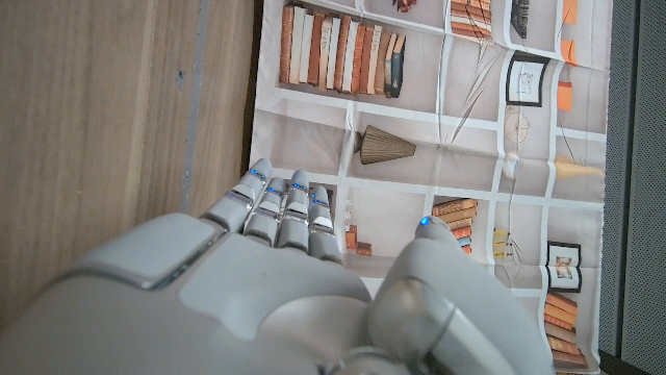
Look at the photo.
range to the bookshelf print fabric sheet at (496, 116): 52.4 centimeters
